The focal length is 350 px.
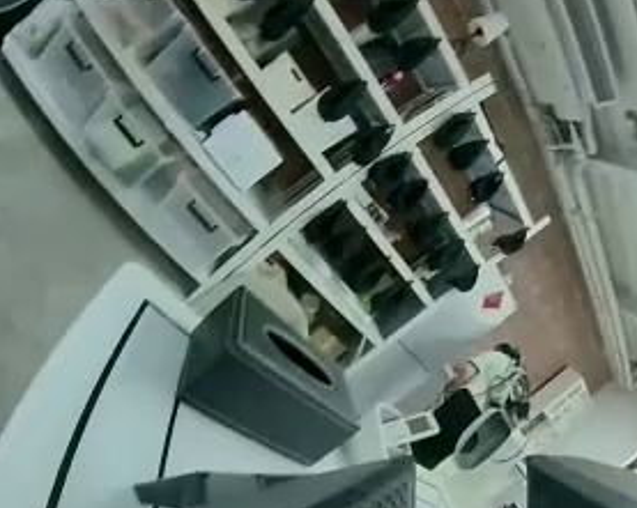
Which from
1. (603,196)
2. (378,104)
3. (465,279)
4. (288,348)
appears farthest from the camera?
(603,196)

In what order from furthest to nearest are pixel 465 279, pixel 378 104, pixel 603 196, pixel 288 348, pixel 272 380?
pixel 603 196 > pixel 465 279 > pixel 378 104 > pixel 288 348 > pixel 272 380

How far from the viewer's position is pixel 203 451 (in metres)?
0.352

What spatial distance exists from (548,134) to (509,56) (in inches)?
28.33

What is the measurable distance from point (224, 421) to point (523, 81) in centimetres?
288.4

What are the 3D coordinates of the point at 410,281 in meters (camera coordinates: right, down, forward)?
(0.567, 0.173, 2.165)

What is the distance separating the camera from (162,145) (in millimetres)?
1825

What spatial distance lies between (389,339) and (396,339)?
49 mm

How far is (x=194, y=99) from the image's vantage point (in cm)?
178.7

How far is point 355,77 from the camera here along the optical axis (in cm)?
183.2

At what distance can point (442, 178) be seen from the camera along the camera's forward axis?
2539 mm

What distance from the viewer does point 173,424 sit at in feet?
1.152

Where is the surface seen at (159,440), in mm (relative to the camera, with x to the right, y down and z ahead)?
(-161, 167, 322)

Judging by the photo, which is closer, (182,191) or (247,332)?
(247,332)

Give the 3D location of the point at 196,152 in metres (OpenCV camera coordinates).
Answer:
(-0.619, -0.494, 1.831)

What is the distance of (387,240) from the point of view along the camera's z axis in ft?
7.178

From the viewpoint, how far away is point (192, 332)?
490 millimetres

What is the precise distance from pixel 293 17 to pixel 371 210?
1.117m

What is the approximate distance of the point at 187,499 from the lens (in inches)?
8.59

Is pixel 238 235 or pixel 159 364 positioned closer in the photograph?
pixel 159 364

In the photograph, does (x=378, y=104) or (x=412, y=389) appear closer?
(x=378, y=104)

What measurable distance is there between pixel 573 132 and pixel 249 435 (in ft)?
9.057

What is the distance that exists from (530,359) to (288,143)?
139.89 inches
